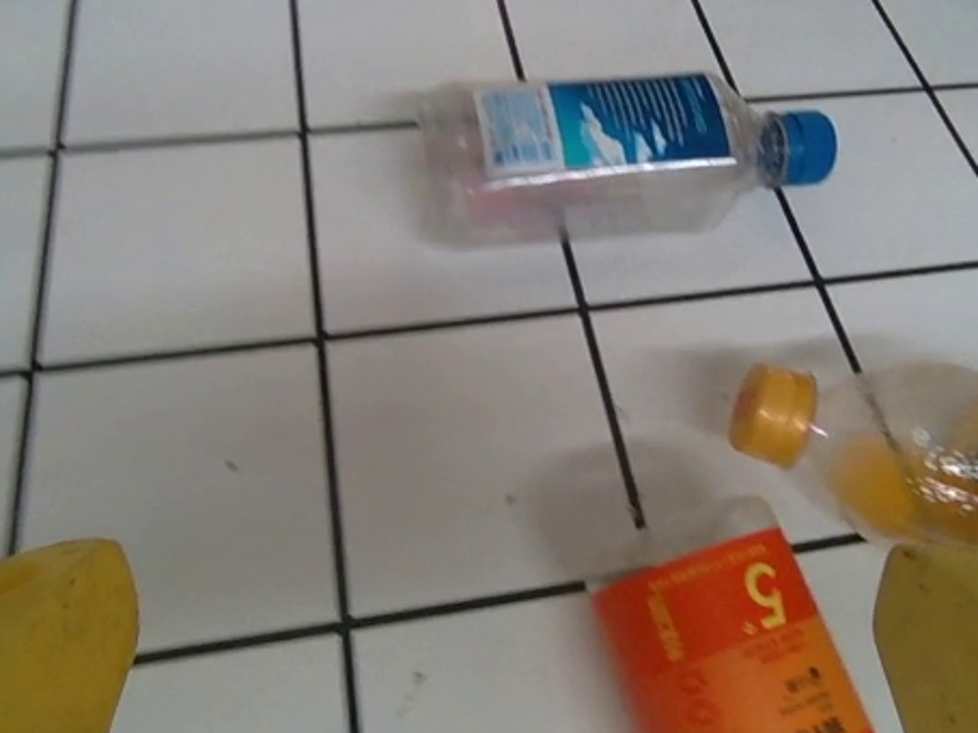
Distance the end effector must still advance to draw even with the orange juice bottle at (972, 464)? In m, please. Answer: 0.132 meters
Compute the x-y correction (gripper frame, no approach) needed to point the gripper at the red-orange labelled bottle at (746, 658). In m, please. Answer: right by 0.060 meters and down by 0.104 meters
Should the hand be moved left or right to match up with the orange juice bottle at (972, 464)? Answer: right
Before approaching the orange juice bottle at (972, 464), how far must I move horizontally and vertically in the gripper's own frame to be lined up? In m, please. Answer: right by 0.140 meters and down by 0.090 meters
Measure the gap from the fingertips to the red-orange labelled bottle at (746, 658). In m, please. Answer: 0.142 meters
